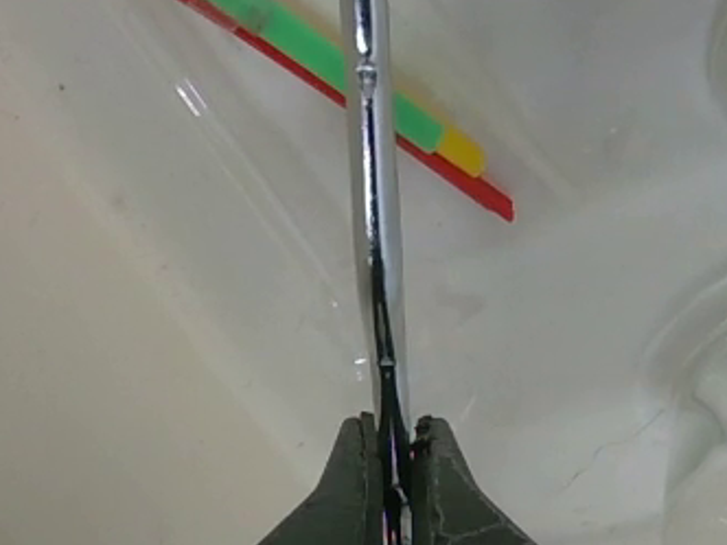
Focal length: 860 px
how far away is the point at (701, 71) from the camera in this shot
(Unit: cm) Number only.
14.9
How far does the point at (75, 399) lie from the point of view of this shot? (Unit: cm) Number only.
20.5
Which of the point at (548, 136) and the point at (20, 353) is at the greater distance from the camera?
point at (20, 353)
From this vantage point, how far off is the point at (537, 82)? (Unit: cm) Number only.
15.1
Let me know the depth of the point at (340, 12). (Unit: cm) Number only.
14.2
